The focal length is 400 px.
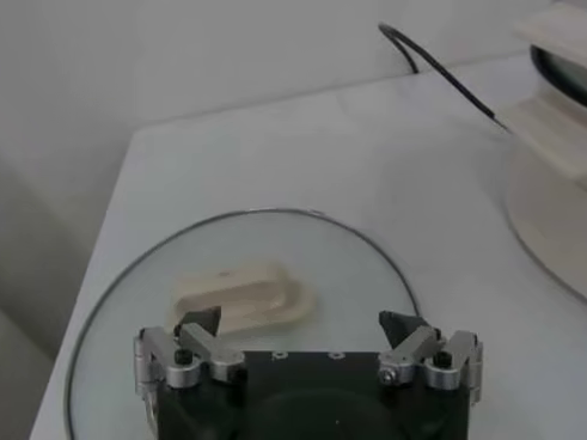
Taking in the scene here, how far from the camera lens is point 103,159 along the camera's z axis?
1.966 ft

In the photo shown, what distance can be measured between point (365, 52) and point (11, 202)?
596 mm

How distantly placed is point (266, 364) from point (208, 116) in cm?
49.5

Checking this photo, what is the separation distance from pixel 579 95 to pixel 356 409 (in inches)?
9.17

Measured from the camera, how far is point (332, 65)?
582mm

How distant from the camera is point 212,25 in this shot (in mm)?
517

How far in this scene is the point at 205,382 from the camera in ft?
0.464

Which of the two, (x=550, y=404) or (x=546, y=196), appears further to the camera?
(x=546, y=196)

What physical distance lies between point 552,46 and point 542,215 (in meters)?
0.137

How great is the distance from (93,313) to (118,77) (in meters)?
0.346

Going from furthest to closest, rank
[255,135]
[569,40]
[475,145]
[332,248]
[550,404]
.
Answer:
1. [255,135]
2. [475,145]
3. [332,248]
4. [550,404]
5. [569,40]

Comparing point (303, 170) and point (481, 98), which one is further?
point (481, 98)

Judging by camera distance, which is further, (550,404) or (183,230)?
(183,230)

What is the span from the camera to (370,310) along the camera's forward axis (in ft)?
1.005

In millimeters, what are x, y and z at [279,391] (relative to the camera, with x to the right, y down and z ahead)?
(-5, 60, 136)

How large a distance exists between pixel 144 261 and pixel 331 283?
0.604 ft

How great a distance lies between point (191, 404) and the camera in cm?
12.9

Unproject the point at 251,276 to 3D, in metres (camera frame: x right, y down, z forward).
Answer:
(-0.029, 0.039, 0.271)

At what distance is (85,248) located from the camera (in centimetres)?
68.4

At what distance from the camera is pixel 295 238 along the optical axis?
37.5 cm

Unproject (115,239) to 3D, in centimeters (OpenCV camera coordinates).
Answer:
(-19.1, 2.1, 41.4)

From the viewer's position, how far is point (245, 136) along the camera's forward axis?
0.532 metres

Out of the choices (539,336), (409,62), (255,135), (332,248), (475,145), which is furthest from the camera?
(409,62)
